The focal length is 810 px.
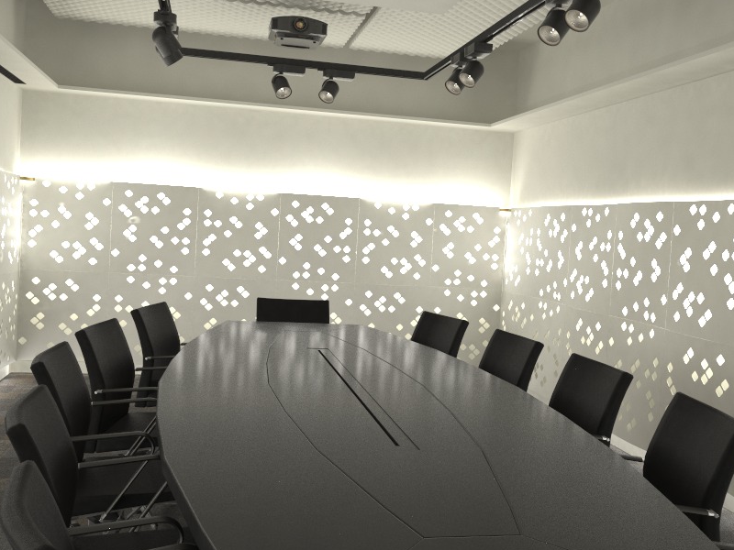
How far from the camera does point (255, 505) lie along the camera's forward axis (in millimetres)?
1524

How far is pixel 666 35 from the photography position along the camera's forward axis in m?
4.34

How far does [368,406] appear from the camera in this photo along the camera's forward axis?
95.2 inches

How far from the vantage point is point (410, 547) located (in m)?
1.36

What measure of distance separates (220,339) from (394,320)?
2.83 m

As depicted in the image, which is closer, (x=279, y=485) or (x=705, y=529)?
(x=279, y=485)

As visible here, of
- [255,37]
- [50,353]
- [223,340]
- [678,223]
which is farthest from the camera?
[255,37]

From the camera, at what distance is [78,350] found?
5.89 metres

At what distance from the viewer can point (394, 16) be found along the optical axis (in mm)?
4998

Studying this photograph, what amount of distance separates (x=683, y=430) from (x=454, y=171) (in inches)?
173

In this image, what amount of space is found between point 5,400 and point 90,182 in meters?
1.63

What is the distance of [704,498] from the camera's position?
1981 millimetres

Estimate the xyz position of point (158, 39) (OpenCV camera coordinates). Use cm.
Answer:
(-90, -101, 351)

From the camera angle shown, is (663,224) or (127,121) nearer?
(663,224)

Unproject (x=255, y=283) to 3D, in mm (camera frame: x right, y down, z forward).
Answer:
(-826, 64, 6065)

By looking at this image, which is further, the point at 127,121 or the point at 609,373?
the point at 127,121

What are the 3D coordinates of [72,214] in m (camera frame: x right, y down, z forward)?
(-2.08, -0.43, 5.81)

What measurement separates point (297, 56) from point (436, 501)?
16.7 ft

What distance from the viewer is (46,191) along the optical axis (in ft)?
18.9

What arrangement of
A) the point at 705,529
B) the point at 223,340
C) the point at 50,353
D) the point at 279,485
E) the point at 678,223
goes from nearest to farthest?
the point at 279,485 → the point at 705,529 → the point at 50,353 → the point at 223,340 → the point at 678,223

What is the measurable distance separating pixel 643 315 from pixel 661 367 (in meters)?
0.34

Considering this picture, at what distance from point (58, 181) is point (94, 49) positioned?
3.26 feet

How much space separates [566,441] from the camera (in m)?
2.12
